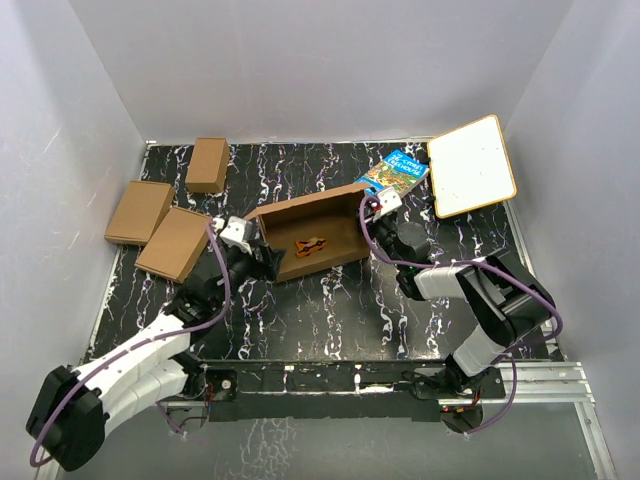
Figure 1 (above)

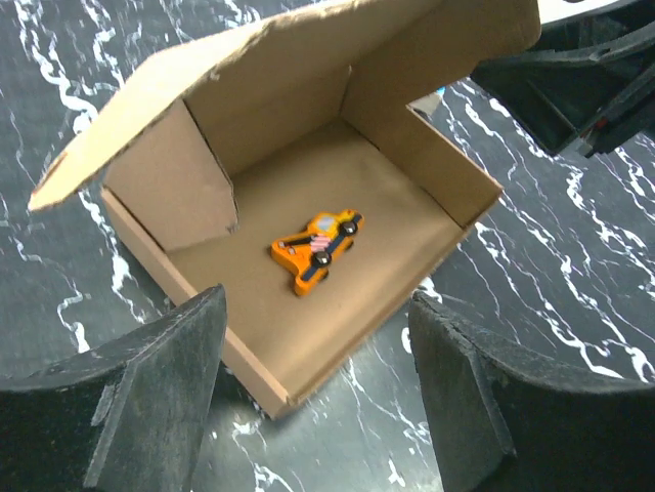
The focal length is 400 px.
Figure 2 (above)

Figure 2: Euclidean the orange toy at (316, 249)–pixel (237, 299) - 2.9 inches
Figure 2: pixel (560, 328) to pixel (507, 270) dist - 2.7 inches
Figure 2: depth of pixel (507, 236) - 15.9 inches
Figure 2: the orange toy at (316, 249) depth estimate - 12.6 inches
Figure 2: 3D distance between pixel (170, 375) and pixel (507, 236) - 15.1 inches
